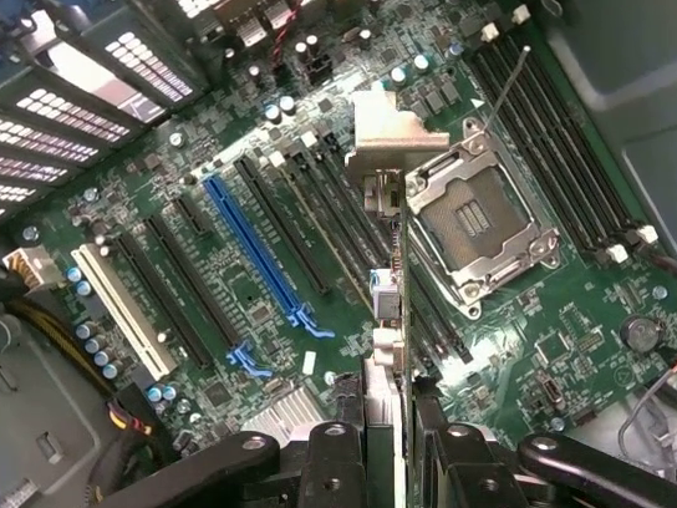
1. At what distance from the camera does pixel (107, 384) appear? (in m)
0.287
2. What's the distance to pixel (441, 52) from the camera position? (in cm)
28.0
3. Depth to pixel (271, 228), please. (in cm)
28.5
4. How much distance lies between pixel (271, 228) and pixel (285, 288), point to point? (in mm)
36
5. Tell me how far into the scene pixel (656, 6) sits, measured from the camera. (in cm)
20.0
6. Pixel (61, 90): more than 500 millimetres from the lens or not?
no
